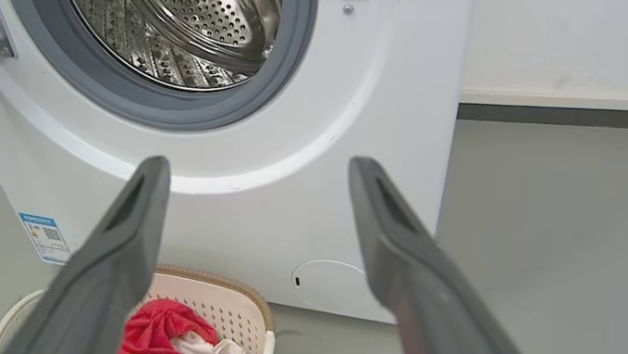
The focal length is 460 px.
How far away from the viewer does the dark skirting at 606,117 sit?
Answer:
106.4 cm
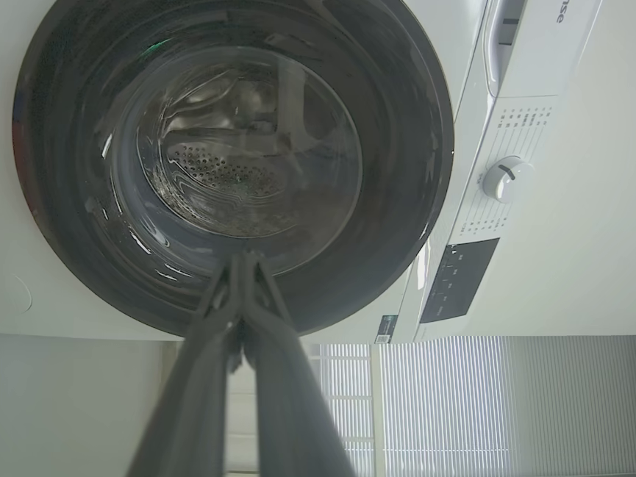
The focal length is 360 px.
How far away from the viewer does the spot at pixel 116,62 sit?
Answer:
33.8 cm
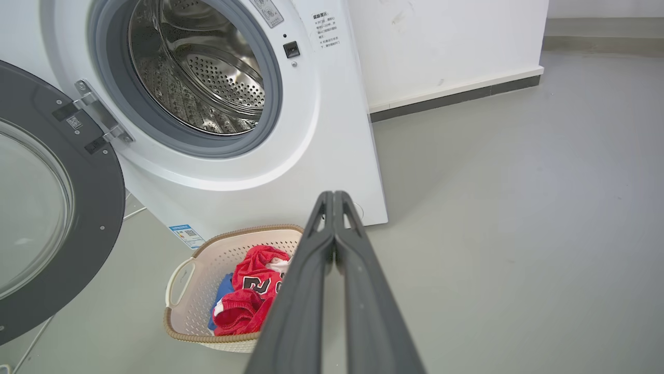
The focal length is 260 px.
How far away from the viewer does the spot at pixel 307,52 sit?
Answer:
41.8 cm
